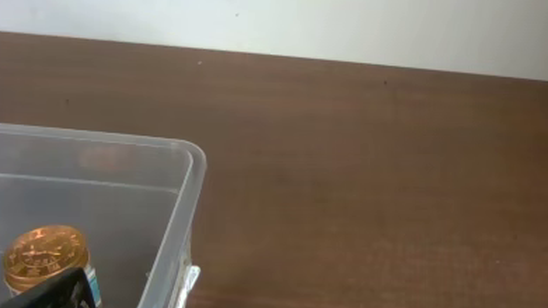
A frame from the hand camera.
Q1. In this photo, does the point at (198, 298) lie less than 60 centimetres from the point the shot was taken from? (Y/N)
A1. Y

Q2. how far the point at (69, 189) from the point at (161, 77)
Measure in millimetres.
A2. 284 millimetres or so.

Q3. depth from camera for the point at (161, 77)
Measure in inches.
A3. I'd estimate 21.5 inches.

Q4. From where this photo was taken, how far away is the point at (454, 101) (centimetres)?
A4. 54.1 centimetres from the camera.

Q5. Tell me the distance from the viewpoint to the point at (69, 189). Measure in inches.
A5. 11.2 inches or so.

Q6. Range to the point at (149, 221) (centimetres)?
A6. The point at (149, 221) sits about 29.2 centimetres away.

